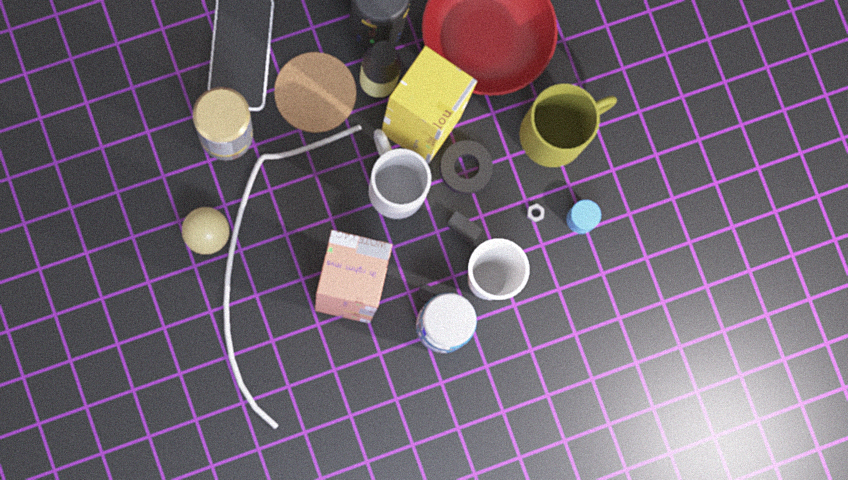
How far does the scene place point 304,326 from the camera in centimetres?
195.4

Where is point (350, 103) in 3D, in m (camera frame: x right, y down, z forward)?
(-0.092, -0.171, 1.992)

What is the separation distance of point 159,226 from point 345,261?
0.320m

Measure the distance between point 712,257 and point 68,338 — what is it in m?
0.803

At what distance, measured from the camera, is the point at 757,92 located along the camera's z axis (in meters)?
2.037

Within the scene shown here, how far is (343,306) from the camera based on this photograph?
1826 mm

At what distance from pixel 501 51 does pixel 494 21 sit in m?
0.040

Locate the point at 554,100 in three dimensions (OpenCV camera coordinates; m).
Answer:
(0.163, -0.174, 1.988)

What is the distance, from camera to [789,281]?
200.7 cm

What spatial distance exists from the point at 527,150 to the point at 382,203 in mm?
207

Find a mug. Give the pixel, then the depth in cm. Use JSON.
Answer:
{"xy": [561, 124], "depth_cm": 200.8}

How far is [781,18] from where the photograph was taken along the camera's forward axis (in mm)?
2053

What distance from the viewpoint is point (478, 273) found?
6.479 feet

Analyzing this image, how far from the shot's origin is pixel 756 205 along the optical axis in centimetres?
201.7

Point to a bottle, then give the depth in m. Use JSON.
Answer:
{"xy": [380, 70], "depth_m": 1.881}

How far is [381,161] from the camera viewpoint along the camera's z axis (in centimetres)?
190.9
